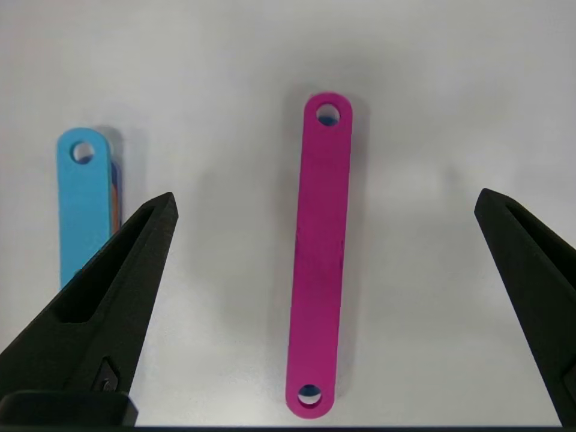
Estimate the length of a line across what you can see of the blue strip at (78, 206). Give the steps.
True span: about 2.0 cm
Endpoints: (59, 207), (111, 206)
Apparent span = sqrt((111 - 59)^2 + (207 - 206)^2) = 52 px
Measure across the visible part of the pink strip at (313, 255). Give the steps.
True span: about 1.9 cm
Endpoints: (295, 254), (342, 257)
Apparent span = sqrt((342 - 295)^2 + (257 - 254)^2) = 47 px
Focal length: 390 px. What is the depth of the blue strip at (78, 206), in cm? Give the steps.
Distance from the camera = focal length * true span / apparent span = 390 * 2.0 / 52 = 15.0 cm
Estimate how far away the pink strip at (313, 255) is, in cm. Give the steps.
Distance from the camera = focal length * true span / apparent span = 390 * 1.9 / 47 = 15.8 cm
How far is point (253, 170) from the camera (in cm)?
16.5
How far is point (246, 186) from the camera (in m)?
0.165
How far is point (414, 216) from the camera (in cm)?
16.5
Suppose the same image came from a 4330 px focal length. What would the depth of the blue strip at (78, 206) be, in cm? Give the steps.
Distance from the camera = focal length * true span / apparent span = 4330 * 2.0 / 52 = 166.5 cm
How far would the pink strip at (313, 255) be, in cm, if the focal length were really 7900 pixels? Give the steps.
Distance from the camera = focal length * true span / apparent span = 7900 * 1.9 / 47 = 319.4 cm
